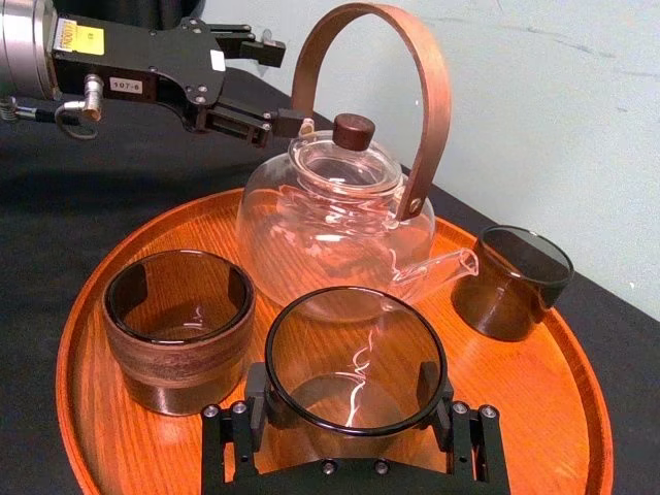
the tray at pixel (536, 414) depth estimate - 248 mm.
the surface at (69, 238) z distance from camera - 309 mm.
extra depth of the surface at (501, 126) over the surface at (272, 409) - 272 mm.
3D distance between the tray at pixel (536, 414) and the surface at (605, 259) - 215 mm.
